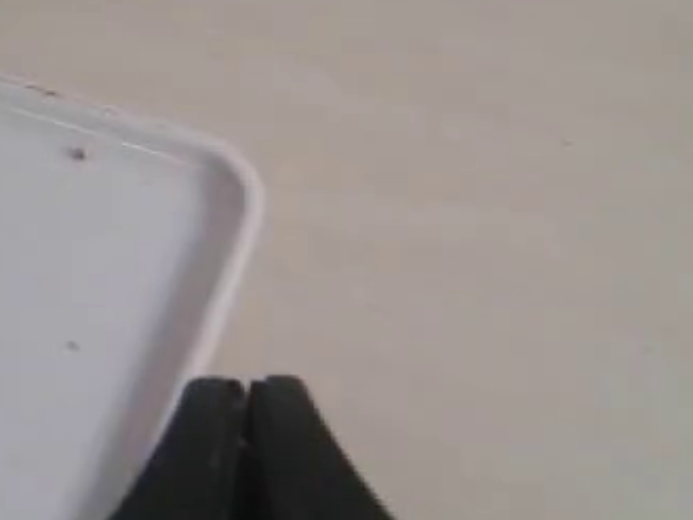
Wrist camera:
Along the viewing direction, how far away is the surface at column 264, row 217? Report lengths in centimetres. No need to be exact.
36 centimetres.
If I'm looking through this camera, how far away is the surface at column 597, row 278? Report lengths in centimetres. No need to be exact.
37 centimetres.
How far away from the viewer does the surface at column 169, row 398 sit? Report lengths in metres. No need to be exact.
0.31 metres.
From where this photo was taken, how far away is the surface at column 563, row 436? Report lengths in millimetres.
334 millimetres.
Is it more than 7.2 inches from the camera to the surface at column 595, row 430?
Yes.
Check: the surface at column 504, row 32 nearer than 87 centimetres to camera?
Yes.
